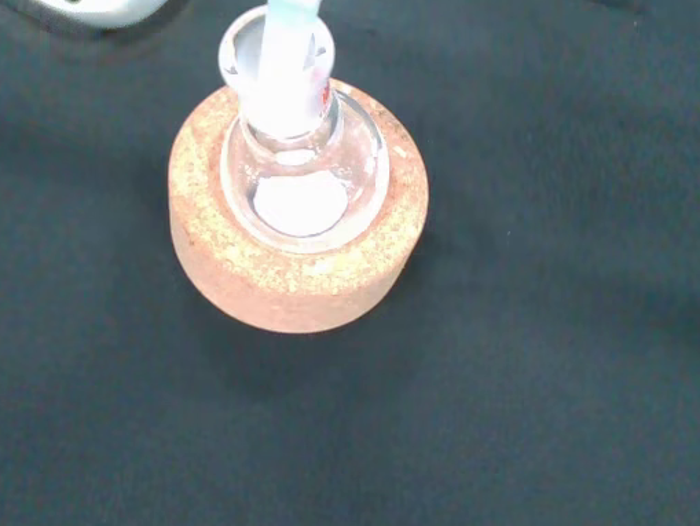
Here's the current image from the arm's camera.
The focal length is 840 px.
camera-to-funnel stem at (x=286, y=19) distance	189mm
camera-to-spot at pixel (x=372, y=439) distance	252mm
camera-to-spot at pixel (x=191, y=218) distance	241mm
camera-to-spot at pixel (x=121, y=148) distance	279mm
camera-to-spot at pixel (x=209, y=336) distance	257mm
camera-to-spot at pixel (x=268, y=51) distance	199mm
